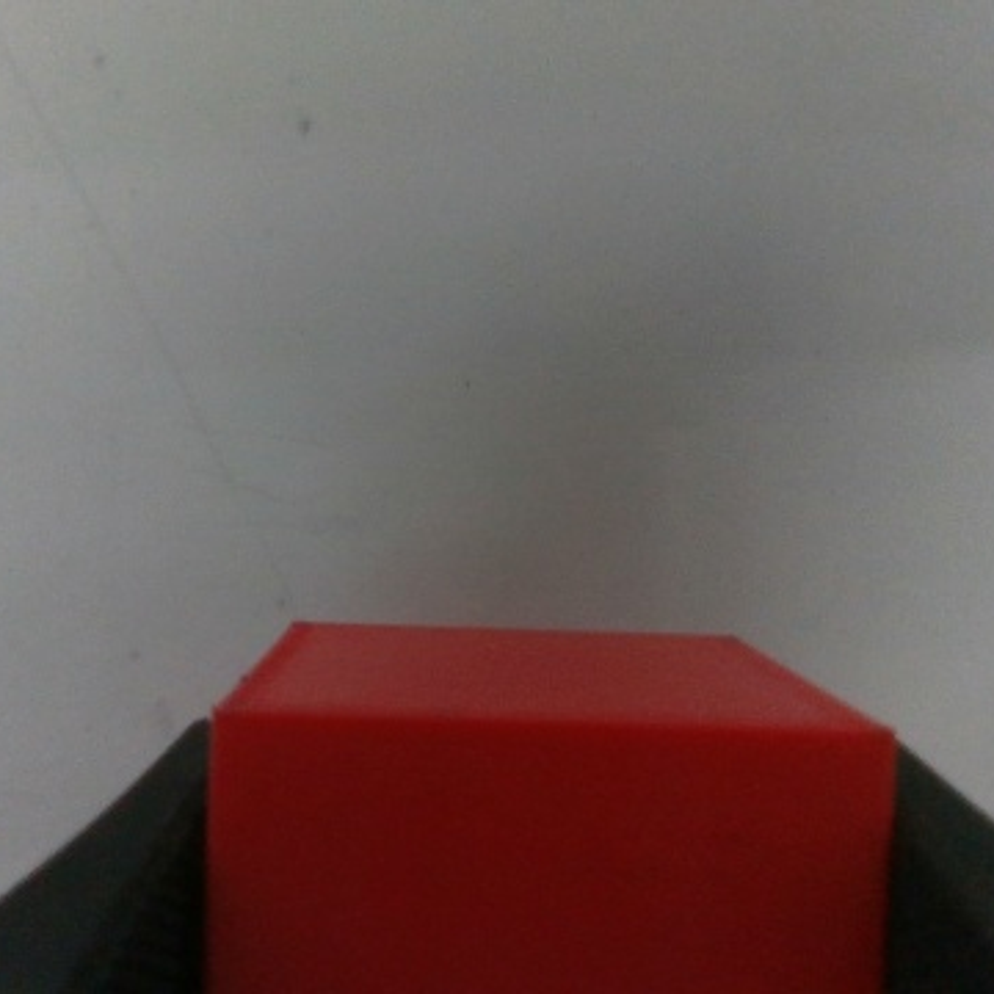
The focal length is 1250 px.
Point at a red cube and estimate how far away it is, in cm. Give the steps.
Pixel: (534, 813)
Endpoints: (208, 809), (890, 809)
Size in pixels = 890 - 208 = 682 px
Real size: about 5.3 cm
Depth = focal length * real size / size in pixels = 1250 * 5.3 / 682 = 9.7 cm
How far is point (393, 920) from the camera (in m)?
0.097
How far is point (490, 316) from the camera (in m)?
0.176
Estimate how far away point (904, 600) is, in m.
0.177
